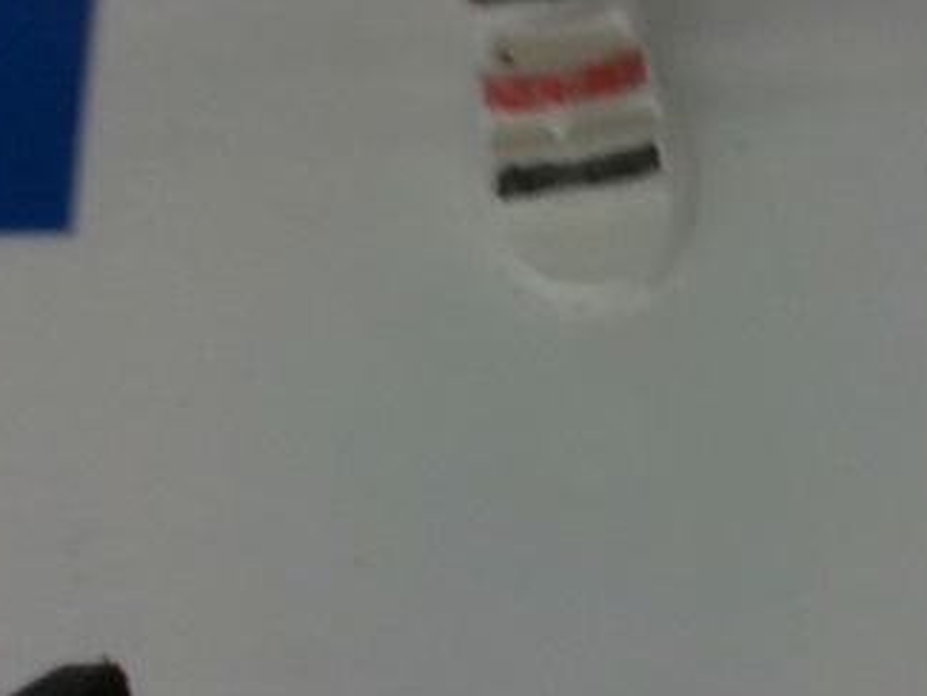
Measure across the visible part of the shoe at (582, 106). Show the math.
Physical size ≈ 4.3 cm
Opposite edges: (484, 120), (662, 96)
Size in the image = √((662 - 484)² + (120 - 96)²) = 180 px
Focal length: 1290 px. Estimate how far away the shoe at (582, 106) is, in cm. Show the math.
Depth = focal length × physical size / size in the image = 1290 × 4.3 / 180 = 30.8 cm
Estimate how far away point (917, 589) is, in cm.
32.3
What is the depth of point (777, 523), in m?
0.327
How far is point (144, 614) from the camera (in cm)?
32.9
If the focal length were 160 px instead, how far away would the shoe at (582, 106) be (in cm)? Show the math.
Depth = focal length × physical size / size in the image = 160 × 4.3 / 180 = 3.8 cm
